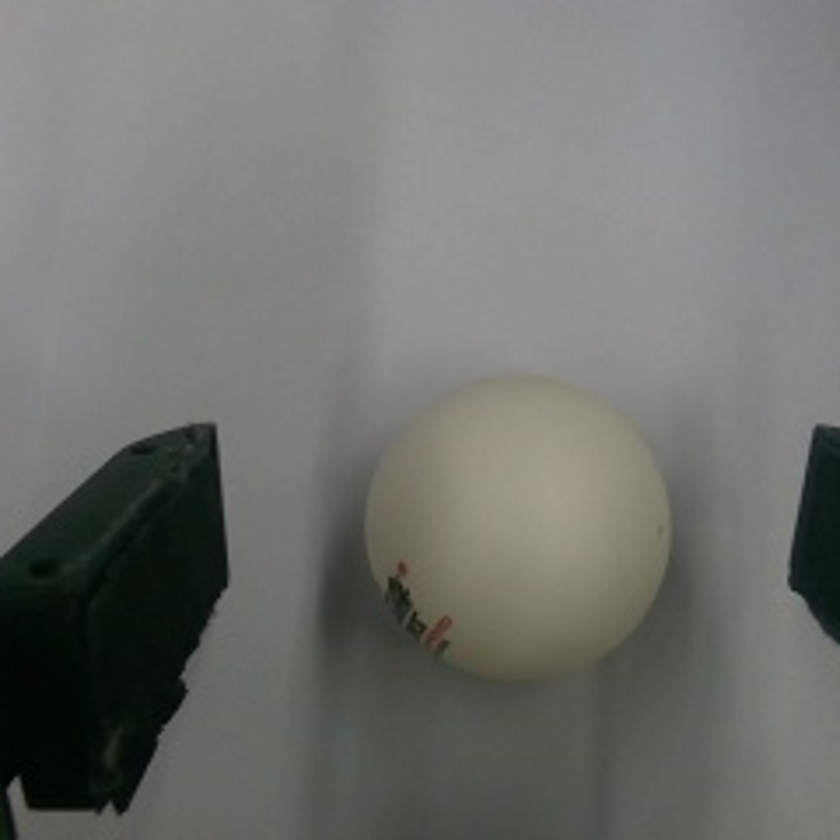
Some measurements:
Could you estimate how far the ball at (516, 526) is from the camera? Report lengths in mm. 91 mm.
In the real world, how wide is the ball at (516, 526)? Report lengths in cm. 4.0 cm.
